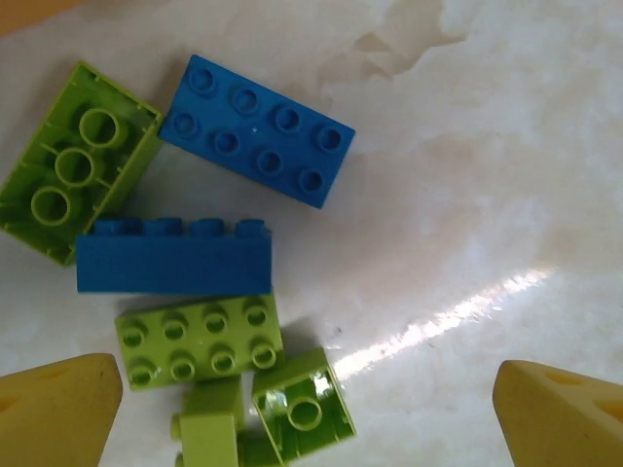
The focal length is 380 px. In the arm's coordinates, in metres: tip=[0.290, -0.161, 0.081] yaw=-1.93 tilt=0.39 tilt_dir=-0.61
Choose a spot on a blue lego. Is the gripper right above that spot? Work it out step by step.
Blue lego: pixel (226, 119)
Going straight down, the gripper lands at: (291, 304)
Error right in the image ≈ -0.024 m
Error up in the image ≈ 0.072 m
Image right, in the arm's axes = (cos(yaw), sin(yaw)) = (cos(-1.93), sin(-1.93)) = (-0.352, -0.936)
Image up, in the arm's axes = (-sin(yaw), cos(yaw)) = (0.936, -0.352)
Move = error right * image right + error up * image up = -0.024 * (-0.352, -0.936) + 0.072 * (0.936, -0.352) = (0.076, -0.003) m
Goal = tip + move = (0.290, -0.161) + (0.076, -0.003) = (0.366, -0.164) m
Distance to move = sqrt(0.076^2 + (-0.003)^2) = 0.076 m
Lined up (within 0.02 m)? 0.076 >= 0.02, so no
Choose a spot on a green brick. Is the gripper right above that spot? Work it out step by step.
Green brick: pixel (76, 172)
Going straight down, the gripper lands at: (291, 304)
Error right in the image ≈ -0.079 m
Error up in the image ≈ 0.054 m
Image right, in the arm's axes = (cos(yaw), sin(yaw)) = (cos(-1.93), sin(-1.93)) = (-0.352, -0.936)
Image up, in the arm's axes = (-sin(yaw), cos(yaw)) = (0.936, -0.352)
Move = error right * image right + error up * image up = -0.079 * (-0.352, -0.936) + 0.054 * (0.936, -0.352) = (0.078, 0.055) m
Goal = tip + move = (0.290, -0.161) + (0.078, 0.055) = (0.368, -0.106) m
Distance to move = sqrt(0.078^2 + 0.055^2) = 0.095 m
Lined up (within 0.02 m)? 0.095 >= 0.02, so no
